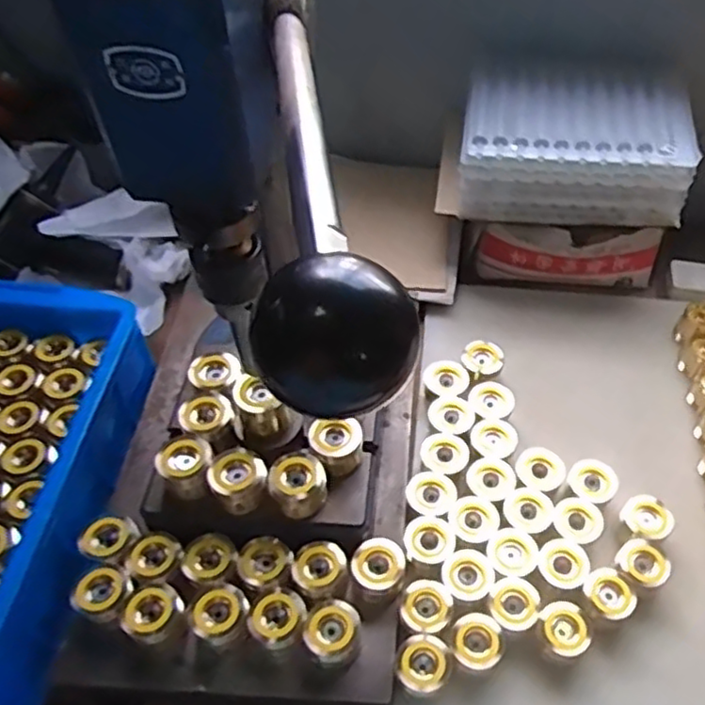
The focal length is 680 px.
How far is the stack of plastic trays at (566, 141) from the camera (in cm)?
71.1
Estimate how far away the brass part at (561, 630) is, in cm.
53.4
